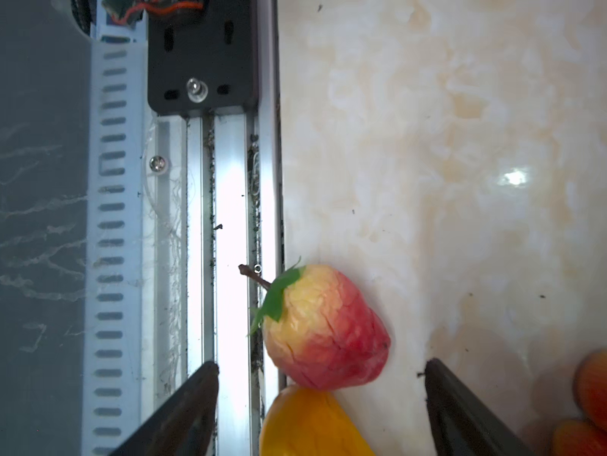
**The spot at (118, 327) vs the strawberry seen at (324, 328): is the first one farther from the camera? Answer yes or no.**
yes

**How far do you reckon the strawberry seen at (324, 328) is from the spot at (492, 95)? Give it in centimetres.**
16.0 cm

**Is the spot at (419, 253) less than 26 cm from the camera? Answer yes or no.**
yes

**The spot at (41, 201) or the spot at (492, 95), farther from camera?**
the spot at (41, 201)

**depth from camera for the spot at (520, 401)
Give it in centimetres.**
13.3 cm

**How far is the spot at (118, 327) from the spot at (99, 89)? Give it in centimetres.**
15.1 cm

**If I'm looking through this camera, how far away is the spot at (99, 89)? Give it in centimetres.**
18.5 cm

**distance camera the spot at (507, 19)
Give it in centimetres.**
14.8 cm

